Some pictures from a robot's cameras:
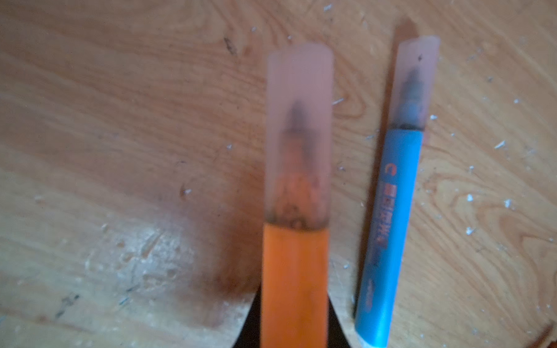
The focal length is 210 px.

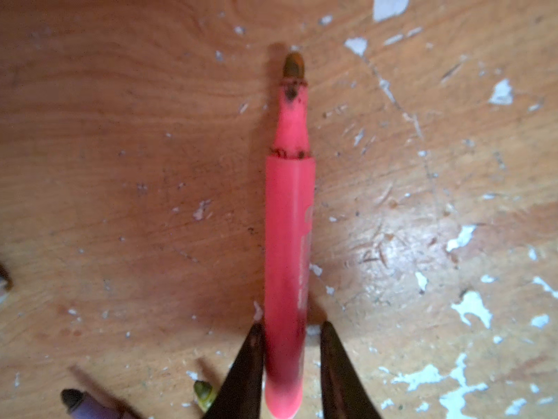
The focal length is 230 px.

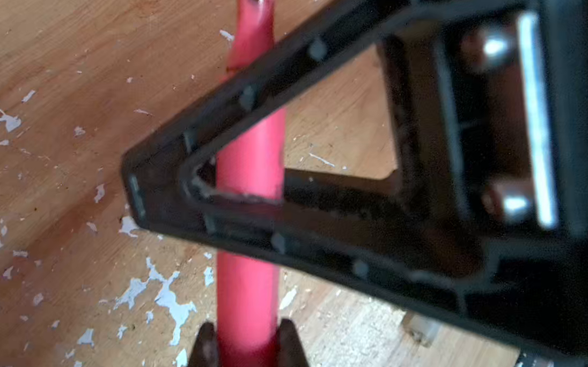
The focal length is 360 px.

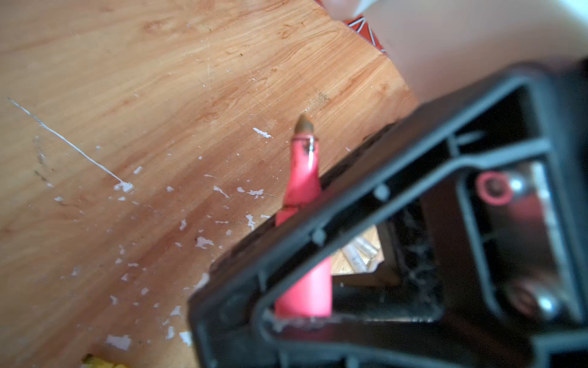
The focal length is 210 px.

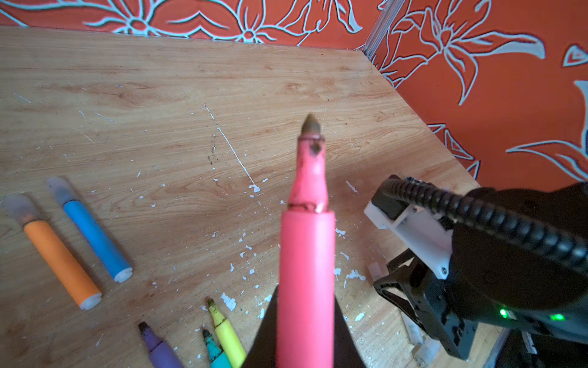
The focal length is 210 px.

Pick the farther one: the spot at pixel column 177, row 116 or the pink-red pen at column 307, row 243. The spot at pixel column 177, row 116.
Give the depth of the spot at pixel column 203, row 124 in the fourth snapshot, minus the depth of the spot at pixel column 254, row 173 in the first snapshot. 7.8 in.
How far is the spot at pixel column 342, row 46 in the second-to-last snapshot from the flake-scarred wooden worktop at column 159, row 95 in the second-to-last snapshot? Approx. 14.8 in.
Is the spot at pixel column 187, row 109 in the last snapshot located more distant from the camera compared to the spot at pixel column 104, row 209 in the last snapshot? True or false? True.
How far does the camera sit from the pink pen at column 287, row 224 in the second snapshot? Approx. 2.8 in.
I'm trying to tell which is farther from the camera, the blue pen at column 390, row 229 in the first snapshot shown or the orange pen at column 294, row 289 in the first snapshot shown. The blue pen.
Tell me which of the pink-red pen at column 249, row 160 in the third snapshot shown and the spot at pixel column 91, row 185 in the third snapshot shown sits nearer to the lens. The pink-red pen at column 249, row 160 in the third snapshot shown.
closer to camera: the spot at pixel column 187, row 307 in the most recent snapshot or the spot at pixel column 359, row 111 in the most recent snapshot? The spot at pixel column 187, row 307 in the most recent snapshot.
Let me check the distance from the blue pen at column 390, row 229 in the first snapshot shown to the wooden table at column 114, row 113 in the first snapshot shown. Approx. 4.8 in.
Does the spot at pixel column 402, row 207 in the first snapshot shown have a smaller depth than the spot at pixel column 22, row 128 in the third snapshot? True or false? True.
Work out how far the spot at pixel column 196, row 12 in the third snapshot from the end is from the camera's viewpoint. Approx. 11.1 in.
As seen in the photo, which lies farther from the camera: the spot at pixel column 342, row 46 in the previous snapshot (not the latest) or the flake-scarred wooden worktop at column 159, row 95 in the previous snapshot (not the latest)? The spot at pixel column 342, row 46 in the previous snapshot (not the latest).
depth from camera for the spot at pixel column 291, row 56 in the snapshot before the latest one Approx. 15.8 in.
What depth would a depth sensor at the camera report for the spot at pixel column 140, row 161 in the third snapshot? Approx. 2.8 in.
